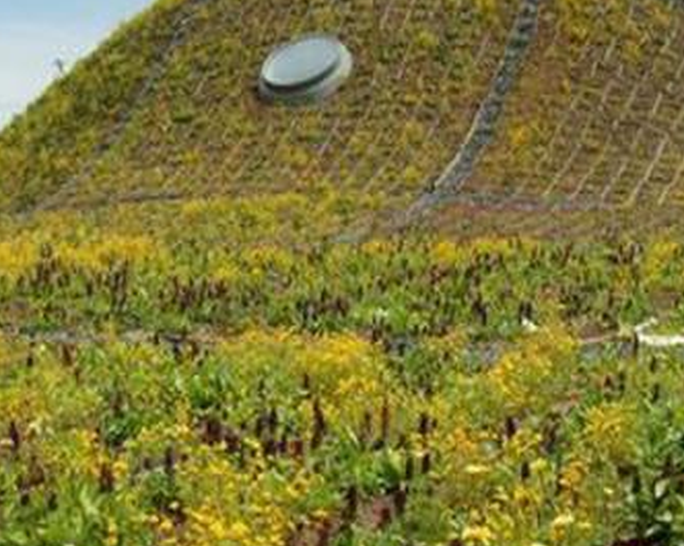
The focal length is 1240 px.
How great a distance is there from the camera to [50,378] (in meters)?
11.4

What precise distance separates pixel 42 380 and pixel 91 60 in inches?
1660

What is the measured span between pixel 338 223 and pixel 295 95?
12.3m

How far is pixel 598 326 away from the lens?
52.2ft

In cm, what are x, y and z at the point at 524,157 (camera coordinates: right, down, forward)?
(535, -335, 3799)

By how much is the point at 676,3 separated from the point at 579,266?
27.7 meters

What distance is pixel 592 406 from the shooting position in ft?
31.7

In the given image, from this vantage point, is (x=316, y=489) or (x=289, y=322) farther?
(x=289, y=322)

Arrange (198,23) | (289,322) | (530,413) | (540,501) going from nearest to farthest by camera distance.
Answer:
(540,501)
(530,413)
(289,322)
(198,23)

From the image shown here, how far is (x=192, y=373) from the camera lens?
450 inches

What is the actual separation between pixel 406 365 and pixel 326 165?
2687 cm

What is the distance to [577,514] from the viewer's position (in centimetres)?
689

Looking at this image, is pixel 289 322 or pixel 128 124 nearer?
pixel 289 322

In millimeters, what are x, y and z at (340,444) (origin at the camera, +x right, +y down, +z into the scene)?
(-8, 1206, 8722)

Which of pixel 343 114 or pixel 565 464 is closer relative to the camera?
pixel 565 464

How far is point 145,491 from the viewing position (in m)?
7.75

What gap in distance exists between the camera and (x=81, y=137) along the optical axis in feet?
149

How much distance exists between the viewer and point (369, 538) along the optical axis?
6.62 m

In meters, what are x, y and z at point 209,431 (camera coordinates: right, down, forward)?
(-0.98, 1.17, 9.11)

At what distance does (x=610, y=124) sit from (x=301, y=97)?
10.1 meters

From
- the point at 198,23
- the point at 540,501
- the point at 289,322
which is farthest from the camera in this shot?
the point at 198,23

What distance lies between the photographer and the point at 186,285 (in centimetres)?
1974

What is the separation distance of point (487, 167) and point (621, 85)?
23.8 ft
